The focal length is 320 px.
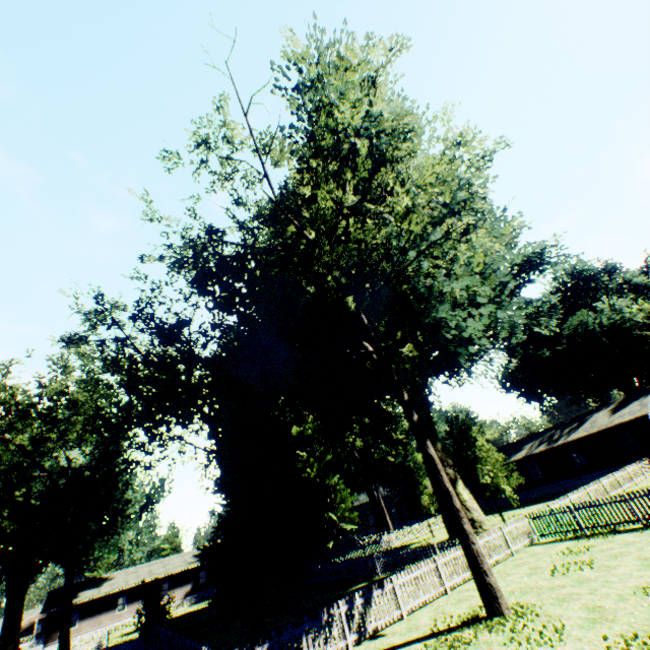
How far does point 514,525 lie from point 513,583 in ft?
19.7

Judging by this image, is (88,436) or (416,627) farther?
(88,436)

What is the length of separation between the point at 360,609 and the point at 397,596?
1707 millimetres

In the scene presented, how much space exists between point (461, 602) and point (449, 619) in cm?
151

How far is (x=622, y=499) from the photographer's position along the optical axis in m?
14.7

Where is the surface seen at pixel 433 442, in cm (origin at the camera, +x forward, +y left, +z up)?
(2662, -886, -961)

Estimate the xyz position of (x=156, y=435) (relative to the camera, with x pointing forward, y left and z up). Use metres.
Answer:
(20.59, 10.65, -6.98)

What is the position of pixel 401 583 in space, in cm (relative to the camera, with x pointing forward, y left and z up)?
(1284, -303, -1021)

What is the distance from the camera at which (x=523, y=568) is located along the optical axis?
1350cm

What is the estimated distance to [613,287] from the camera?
49.5m

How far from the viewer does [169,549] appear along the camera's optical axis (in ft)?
206

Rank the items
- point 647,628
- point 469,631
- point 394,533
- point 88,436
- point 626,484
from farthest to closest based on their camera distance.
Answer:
point 394,533 → point 88,436 → point 626,484 → point 469,631 → point 647,628

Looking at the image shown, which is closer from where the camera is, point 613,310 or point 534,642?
point 534,642

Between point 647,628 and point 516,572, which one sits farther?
point 516,572

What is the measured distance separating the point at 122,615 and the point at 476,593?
50.8 m

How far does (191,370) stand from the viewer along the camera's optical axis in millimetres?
18500

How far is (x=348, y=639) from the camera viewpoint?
10.9 metres

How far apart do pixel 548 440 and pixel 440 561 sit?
102 feet

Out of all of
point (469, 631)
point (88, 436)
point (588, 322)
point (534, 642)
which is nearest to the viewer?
point (534, 642)

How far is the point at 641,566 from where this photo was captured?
9938 millimetres

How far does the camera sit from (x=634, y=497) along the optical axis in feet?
47.0

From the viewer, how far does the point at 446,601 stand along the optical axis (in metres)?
12.5

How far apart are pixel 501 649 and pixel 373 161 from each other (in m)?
27.4
